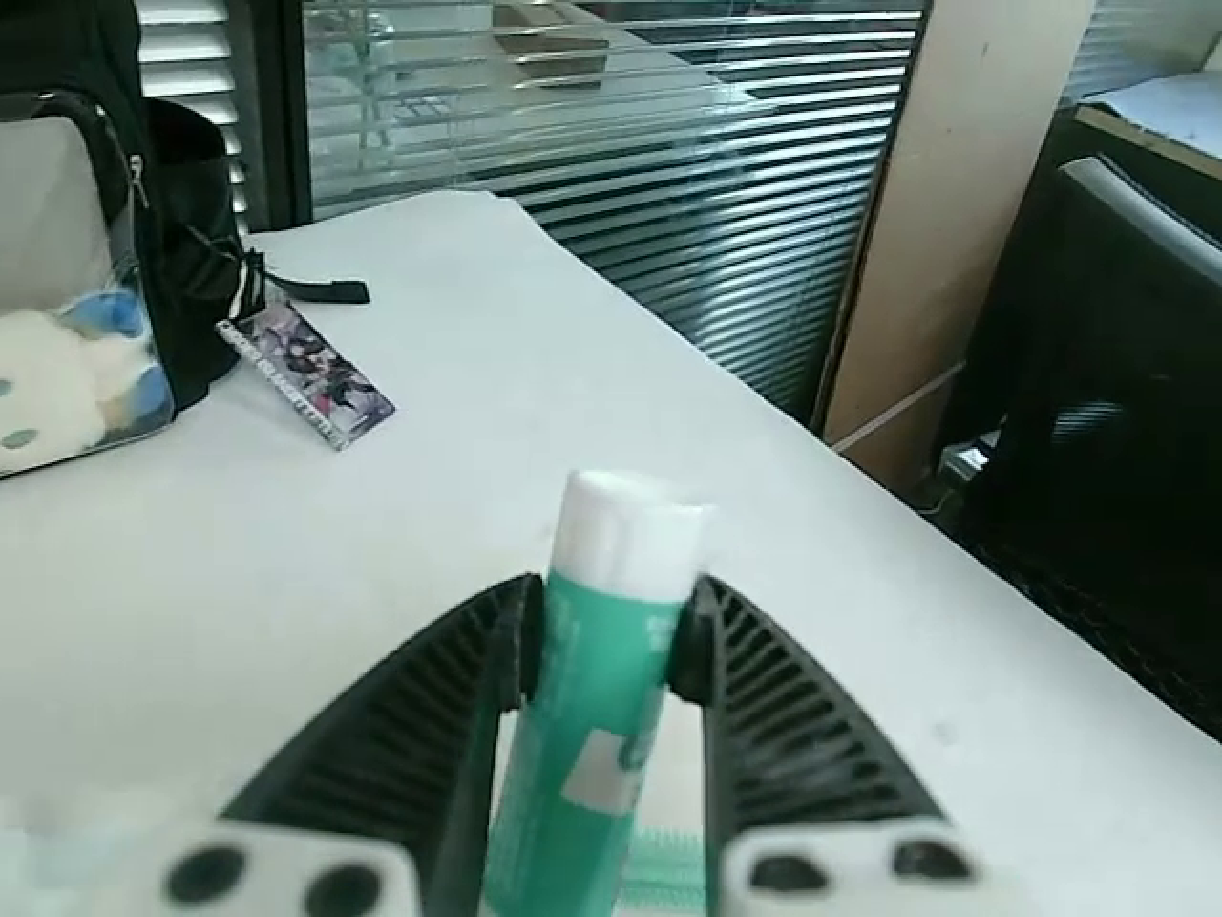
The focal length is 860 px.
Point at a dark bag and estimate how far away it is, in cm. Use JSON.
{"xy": [189, 209], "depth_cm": 45.0}
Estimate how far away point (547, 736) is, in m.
0.13
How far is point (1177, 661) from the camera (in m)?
0.64
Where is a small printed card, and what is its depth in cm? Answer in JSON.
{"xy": [306, 371], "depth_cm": 50.0}
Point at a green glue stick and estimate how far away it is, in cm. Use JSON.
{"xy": [583, 746], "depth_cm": 13.4}
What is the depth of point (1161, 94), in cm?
165.1
